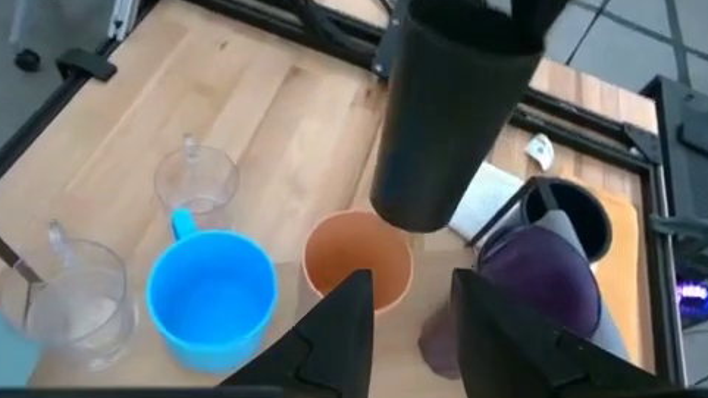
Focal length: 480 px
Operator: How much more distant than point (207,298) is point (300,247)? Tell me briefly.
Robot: The camera's distance to point (300,247) is greater than its distance to point (207,298) by 9.3 cm.
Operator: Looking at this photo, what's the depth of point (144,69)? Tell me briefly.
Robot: Point (144,69) appears at a camera distance of 58.7 cm.
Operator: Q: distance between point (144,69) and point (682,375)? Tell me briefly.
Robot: From point (144,69) to point (682,375) it is 71.9 cm.
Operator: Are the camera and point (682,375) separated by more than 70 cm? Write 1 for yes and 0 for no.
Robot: 0
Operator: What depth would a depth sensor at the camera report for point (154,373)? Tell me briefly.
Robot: Point (154,373) has a depth from the camera of 37.9 cm.
